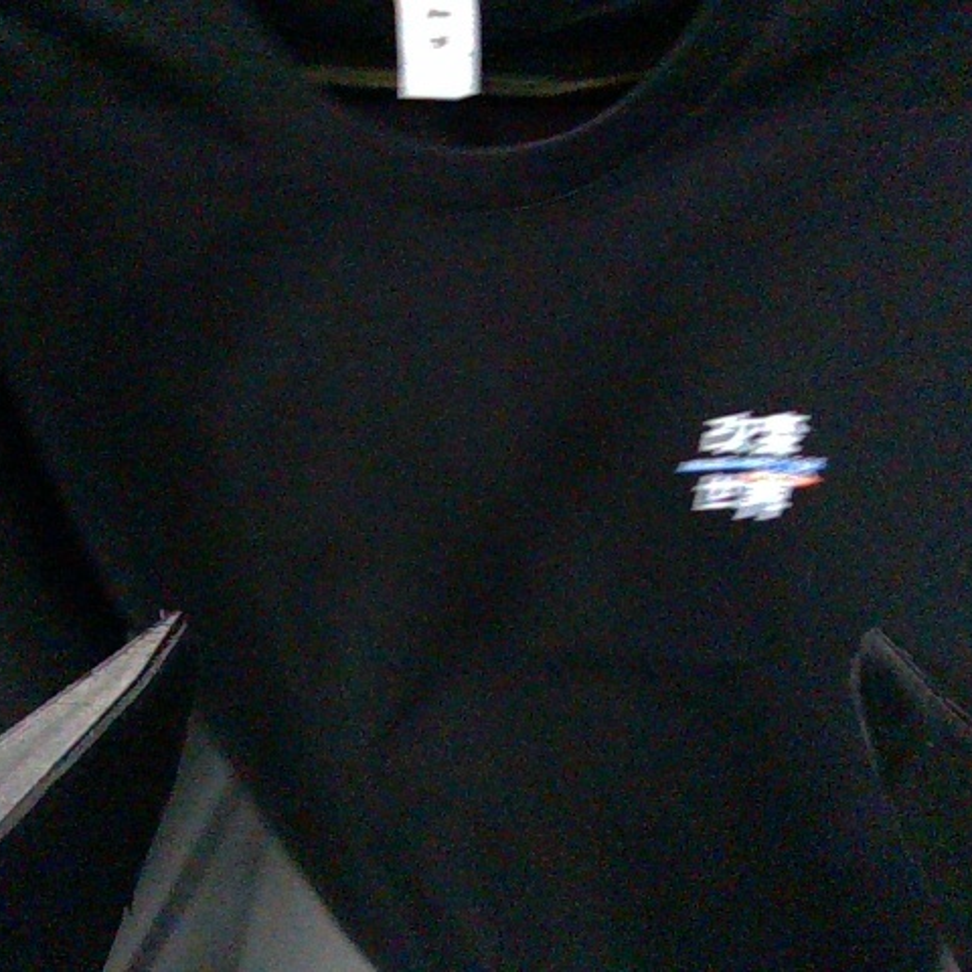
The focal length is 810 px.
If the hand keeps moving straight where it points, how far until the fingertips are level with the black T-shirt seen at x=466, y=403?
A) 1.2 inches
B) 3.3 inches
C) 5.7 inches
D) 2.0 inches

C) 5.7 inches

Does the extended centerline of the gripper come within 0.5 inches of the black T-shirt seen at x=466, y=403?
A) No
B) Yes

A) No

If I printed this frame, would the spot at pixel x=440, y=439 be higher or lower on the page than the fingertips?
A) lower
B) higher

B) higher

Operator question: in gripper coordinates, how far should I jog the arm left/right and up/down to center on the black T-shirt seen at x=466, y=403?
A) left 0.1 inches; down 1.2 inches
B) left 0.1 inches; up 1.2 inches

A) left 0.1 inches; down 1.2 inches

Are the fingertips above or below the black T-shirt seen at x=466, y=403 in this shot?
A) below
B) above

A) below

